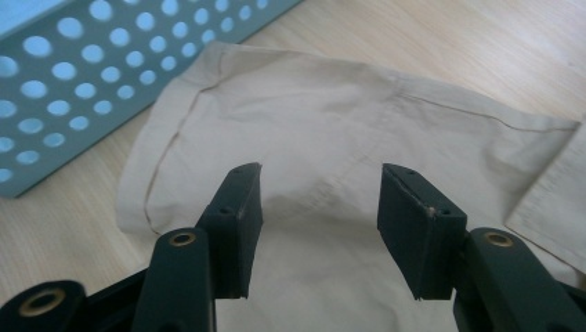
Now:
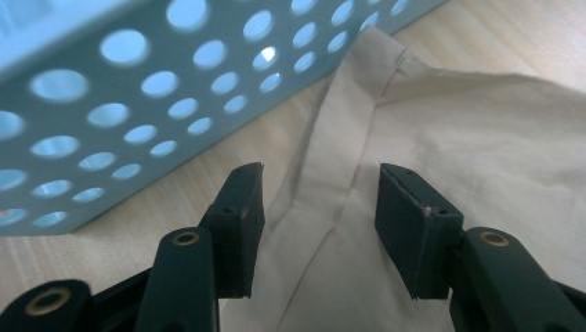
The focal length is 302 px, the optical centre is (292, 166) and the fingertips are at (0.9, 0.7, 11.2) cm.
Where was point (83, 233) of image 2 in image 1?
[27, 198]
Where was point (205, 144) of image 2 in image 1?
[115, 124]
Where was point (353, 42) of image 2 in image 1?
[200, 53]
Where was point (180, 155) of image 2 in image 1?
[96, 132]
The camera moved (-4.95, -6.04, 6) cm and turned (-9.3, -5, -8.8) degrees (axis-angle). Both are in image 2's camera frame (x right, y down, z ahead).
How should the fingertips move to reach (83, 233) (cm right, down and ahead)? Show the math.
Same point in image 1: (27, 198)
Lens distortion: small
Without the rotation = (27, 198) rotated by (9.3, 5, 8.8) degrees = (71, 112)
Parallax in y = 112 - 233 = -121 px
Pixels from centre = 112 - 166 = -54 px
Depth = (focal length × move down - pixels from centre × move ahead) / parallax = (302 × (-6.04) - (-54) × 6) / (-121) = (-1824.08 - (-324)) / (-121) = -1500.08 / (-121) = 12.4 cm
Right of the camera = (x - centre x) × depth / focal length = (83 - 292) × 12.4 / 302 = -8.6 cm
Down from the camera = (y - centre y) × depth / focal length = (233 - 166) × 12.4 / 302 = 2.8 cm
Offset = (right, down, depth) - fingertips = (-8.6, 2.8, 12.4) - (0.9, 0.7, 11.2) = (-9.5, 2.1, 1.2) cm
Between the fingers? no
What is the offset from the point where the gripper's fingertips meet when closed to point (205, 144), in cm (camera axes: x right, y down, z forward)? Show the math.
Same point in image 1: (115, 124)
Lens distortion: small
Without the rotation = (115, 124) rotated by (9.3, 5, 8.8) degrees = (154, 51)
Parallax in y = 51 - 144 = -93 px
Pixels from centre = 51 - 166 = -115 px
Depth = (focal length × move down - pixels from centre × move ahead) / parallax = (302 × (-6.04) - (-115) × 6) / (-93) = (-1824.08 - (-690)) / (-93) = -1134.08 / (-93) = 12.2 cm
Right of the camera = (x - centre x) × depth / focal length = (205 - 292) × 12.2 / 302 = -3.5 cm
Down from the camera = (y - centre y) × depth / focal length = (144 - 166) × 12.2 / 302 = -0.9 cm
Offset = (right, down, depth) - fingertips = (-3.5, -0.9, 12.2) - (0.9, 0.7, 11.2) = (-4.4, -1.6, 1.0) cm
Between the fingers? maybe
